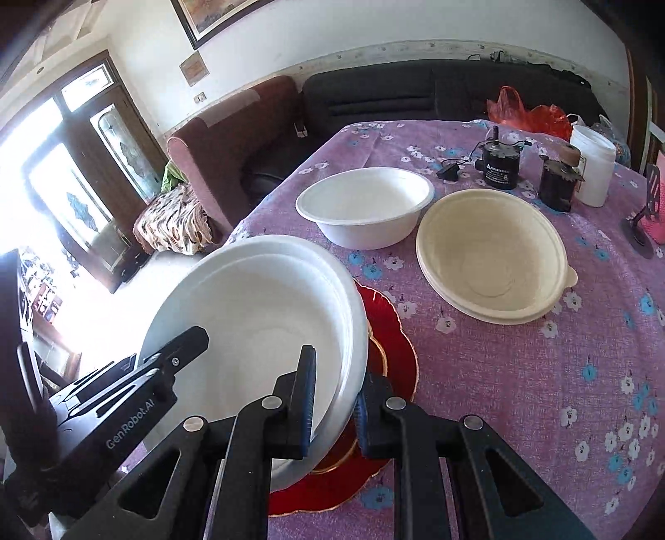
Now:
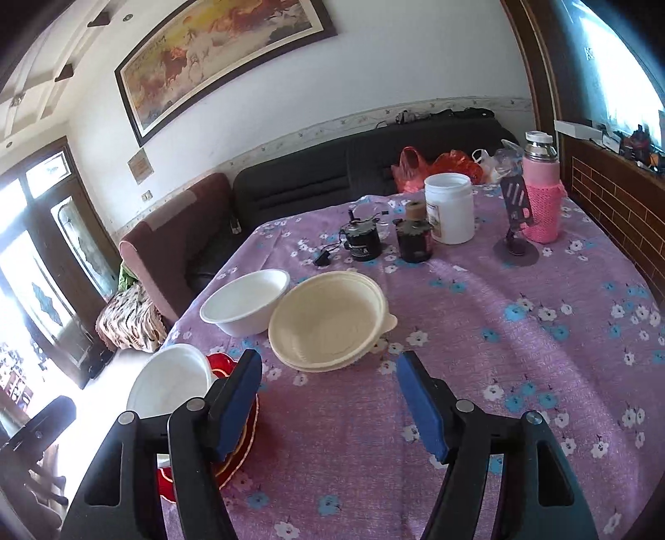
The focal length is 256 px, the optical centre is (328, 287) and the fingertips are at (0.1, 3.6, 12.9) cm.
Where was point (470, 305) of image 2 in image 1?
[613, 280]
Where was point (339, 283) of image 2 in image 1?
[502, 206]
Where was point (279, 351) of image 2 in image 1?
[436, 277]
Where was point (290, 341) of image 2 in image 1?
[437, 266]
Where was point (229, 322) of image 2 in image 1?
[343, 226]
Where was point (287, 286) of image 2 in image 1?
[434, 193]
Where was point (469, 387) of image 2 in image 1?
[612, 373]
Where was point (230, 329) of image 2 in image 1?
[340, 235]
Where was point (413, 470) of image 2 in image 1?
[561, 462]
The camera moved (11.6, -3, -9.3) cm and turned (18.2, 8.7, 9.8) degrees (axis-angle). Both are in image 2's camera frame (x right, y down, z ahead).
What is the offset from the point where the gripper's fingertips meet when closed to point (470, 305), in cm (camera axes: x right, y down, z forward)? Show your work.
Same point in image 1: (613, 280)
Lens distortion: too large to triangulate
Depth by eye ~ 29.1 cm
Right of the camera ~ 18.1 cm
Down from the camera ~ 2.4 cm
From the fingertips = (right, down, depth) - fingertips = (18.1, 2.4, 29.1) - (0.1, 3.6, 12.9) = (18.0, -1.2, 16.2) cm
Between the fingers? no
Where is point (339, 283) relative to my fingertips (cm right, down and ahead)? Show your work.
Same point in image 1: (502, 206)
Lens distortion: too large to triangulate
Depth by eye ~ 34.1 cm
Right of the camera = (x - centre x) * depth / focal length = (339 - 328) * 34.1 / 256 = 1.5 cm
Down from the camera = (y - centre y) * depth / focal length = (283 - 287) * 34.1 / 256 = -0.5 cm
From the fingertips = (right, down, depth) - fingertips = (1.5, -0.5, 34.1) - (0.1, 3.6, 12.9) = (1.4, -4.1, 21.2) cm
Between the fingers? no
